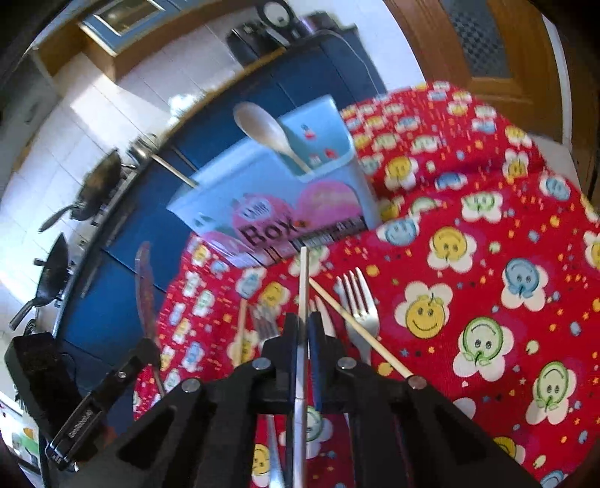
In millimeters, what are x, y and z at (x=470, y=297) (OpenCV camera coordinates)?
(106, 23, 113)

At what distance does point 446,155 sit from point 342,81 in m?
1.057

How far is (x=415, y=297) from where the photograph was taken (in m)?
0.137

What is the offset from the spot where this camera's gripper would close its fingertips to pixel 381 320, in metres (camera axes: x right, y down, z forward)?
(0.053, 0.003, 0.014)

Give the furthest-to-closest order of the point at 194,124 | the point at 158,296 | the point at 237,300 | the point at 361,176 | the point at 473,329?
the point at 158,296 → the point at 194,124 → the point at 237,300 → the point at 361,176 → the point at 473,329

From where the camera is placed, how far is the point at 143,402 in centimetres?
23.6

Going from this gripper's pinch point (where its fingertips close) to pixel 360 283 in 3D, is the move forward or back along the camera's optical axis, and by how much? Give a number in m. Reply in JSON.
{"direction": "forward", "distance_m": 0.037}

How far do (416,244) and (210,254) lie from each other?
1.006ft

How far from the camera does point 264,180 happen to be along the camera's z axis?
0.167 m

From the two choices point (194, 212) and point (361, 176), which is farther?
point (194, 212)

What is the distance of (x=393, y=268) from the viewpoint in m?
0.160

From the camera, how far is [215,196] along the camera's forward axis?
0.607 ft

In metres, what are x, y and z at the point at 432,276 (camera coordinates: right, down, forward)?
(0.089, 0.011, 0.137)

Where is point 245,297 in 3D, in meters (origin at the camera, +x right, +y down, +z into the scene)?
(-0.059, 0.039, 0.239)

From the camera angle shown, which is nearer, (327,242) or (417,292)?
(417,292)

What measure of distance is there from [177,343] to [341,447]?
0.824 ft

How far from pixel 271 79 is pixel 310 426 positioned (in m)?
0.983

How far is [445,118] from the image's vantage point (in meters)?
0.215

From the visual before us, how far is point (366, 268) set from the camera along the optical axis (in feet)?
0.571

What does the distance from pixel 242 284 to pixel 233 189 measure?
116 mm

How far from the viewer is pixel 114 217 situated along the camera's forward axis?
1.654ft

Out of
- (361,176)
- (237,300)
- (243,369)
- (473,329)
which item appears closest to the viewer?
(243,369)

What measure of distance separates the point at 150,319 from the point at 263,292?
11.4 centimetres

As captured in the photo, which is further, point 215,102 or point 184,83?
point 184,83

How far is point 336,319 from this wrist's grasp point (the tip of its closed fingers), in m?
0.044

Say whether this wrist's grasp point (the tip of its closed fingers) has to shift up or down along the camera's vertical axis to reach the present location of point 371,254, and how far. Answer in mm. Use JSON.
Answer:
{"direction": "up", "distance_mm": 41}

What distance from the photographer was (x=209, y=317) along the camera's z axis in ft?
0.838
